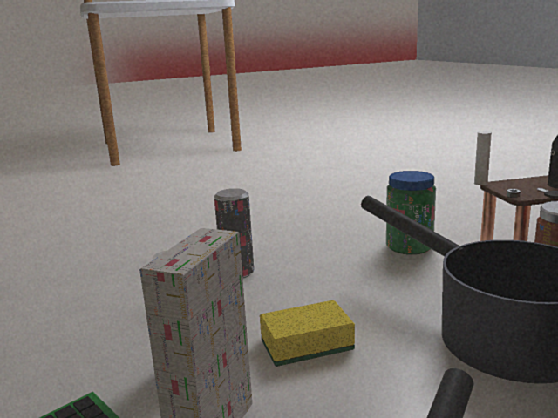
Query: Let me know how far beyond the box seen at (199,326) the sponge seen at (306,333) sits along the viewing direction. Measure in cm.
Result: Approximately 17.4 cm
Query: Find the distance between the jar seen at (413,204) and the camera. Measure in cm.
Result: Approximately 86.2 cm
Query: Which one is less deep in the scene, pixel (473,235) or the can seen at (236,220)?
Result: The can seen at (236,220)
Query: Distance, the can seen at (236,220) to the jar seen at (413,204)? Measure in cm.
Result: Approximately 28.4 cm
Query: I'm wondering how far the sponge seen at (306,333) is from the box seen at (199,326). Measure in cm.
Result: Approximately 20.4 cm
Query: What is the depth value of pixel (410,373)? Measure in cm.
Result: Approximately 59.5 cm
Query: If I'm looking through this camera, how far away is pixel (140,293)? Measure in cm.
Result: Approximately 81.3 cm
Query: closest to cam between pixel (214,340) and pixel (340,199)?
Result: Pixel (214,340)
